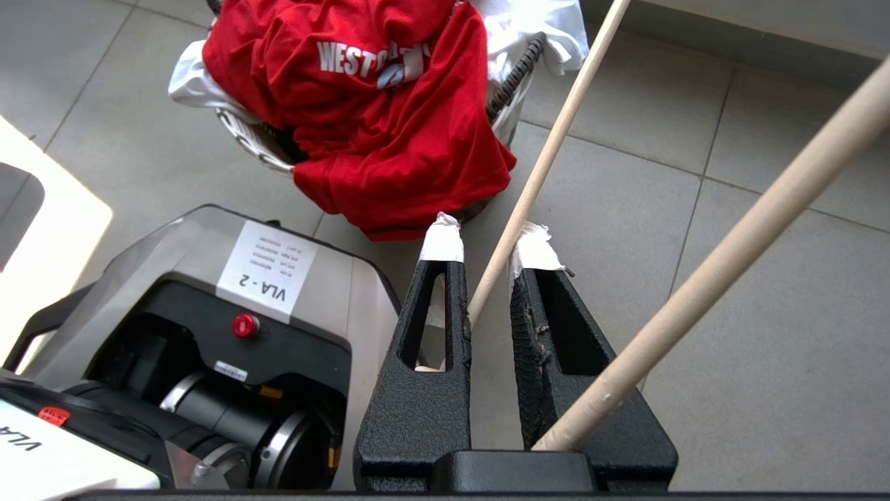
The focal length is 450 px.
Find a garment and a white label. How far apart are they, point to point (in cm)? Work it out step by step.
Garment: pixel (357, 72), depth ≈ 42.4 cm
White label: pixel (270, 258), depth ≈ 53.1 cm
Offset across the image ≈ 21.5 cm
Depth offset = 53.1 - 42.4 = 10.7 cm
Total distance = √(offset across the image² + depth offset²) = √(21.5² + 10.7²) = 24.0 cm
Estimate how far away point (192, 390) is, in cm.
56.3
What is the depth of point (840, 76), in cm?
72.4
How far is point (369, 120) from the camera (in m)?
0.44
